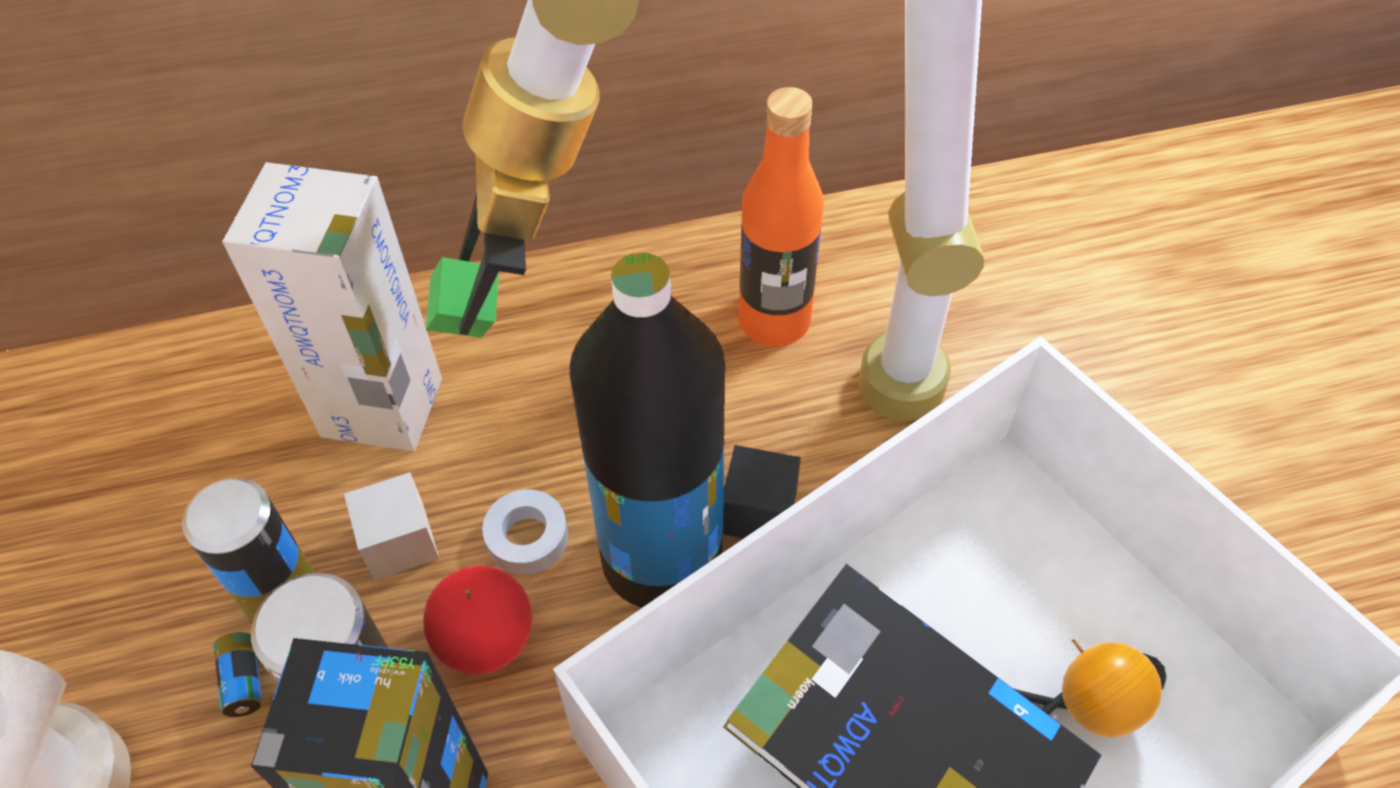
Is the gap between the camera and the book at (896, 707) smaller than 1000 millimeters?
yes
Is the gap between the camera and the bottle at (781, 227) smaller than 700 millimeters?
no
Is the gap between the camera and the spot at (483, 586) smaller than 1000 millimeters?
yes
